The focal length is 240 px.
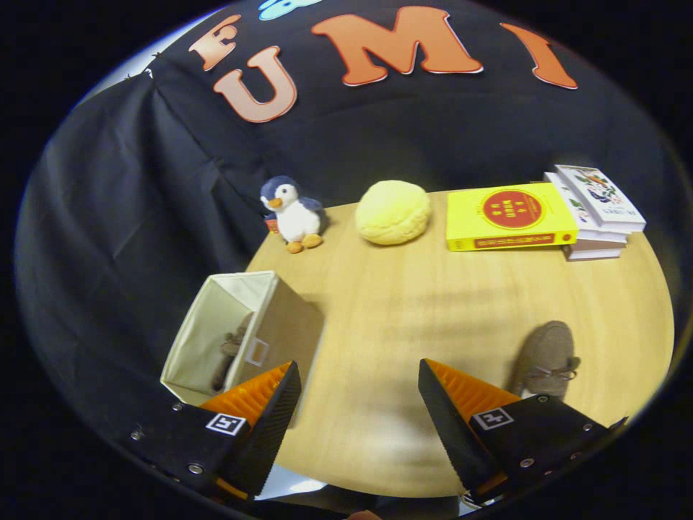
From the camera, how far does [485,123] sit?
0.421 m

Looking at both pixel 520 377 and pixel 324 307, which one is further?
pixel 324 307

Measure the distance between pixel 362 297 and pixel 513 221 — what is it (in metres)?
0.343

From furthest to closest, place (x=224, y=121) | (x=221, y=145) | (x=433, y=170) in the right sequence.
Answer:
1. (x=221, y=145)
2. (x=224, y=121)
3. (x=433, y=170)

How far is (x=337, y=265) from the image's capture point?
555mm

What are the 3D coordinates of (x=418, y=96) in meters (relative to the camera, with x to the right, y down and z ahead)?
(0.171, -0.473, 0.433)

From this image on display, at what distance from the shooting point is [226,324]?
0.430 metres

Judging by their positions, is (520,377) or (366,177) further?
(366,177)

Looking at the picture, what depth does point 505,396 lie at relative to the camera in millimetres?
73

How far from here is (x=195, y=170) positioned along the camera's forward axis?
779 mm

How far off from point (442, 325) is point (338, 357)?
0.187 meters

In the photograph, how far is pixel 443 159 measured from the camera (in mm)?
562

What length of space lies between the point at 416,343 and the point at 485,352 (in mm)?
113

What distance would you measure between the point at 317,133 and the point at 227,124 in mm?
402

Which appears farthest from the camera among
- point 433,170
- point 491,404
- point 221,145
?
point 221,145

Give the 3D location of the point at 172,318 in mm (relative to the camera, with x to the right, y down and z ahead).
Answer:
(-678, 245, 706)

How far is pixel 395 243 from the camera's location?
0.500 metres

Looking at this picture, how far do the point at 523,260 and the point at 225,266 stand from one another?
1.079 m

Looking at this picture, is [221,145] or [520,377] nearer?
[520,377]

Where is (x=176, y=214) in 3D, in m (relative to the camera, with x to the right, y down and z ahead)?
(-0.710, -0.223, 0.786)

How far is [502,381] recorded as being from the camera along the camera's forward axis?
23.8 centimetres

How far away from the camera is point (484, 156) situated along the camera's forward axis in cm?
49.8

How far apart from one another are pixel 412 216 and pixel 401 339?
0.877ft
